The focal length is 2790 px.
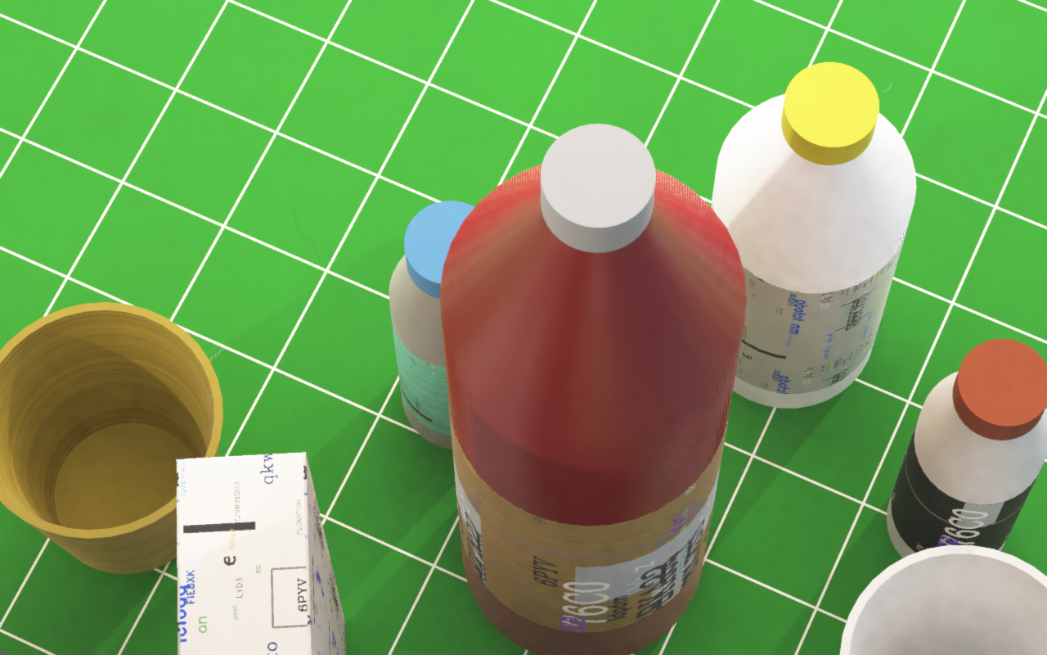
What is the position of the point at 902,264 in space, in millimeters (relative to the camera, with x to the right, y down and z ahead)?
(143, -24, 1056)

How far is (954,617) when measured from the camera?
964 mm

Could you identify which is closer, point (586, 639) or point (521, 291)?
point (521, 291)

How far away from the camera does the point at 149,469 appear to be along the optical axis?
3.356 feet

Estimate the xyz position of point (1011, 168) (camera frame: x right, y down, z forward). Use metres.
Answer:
(0.187, -0.061, 1.072)

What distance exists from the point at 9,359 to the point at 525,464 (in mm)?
230

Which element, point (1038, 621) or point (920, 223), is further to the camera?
point (920, 223)

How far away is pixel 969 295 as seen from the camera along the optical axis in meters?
1.052

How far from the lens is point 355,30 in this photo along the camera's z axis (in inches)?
43.17

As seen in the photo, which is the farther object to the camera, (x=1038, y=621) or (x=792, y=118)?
(x=1038, y=621)

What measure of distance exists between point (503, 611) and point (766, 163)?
0.187 metres

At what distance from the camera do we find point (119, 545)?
0.951 m

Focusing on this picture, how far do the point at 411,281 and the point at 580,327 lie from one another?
0.581ft

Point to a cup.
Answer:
(104,430)

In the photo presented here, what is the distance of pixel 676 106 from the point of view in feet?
3.552

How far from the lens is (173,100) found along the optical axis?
108.5cm

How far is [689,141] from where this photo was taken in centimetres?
107.7

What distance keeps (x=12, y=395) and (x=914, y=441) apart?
311 mm
